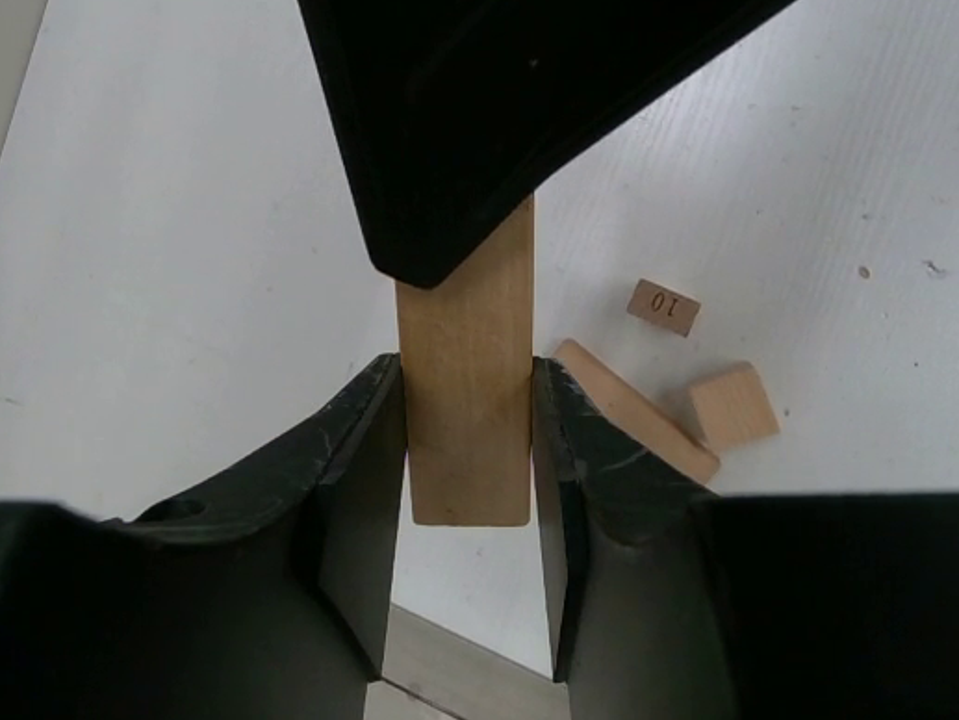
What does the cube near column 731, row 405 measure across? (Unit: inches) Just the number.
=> 1.2
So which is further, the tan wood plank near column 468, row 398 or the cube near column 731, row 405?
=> cube
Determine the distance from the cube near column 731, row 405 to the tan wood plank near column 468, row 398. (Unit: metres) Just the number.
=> 0.197
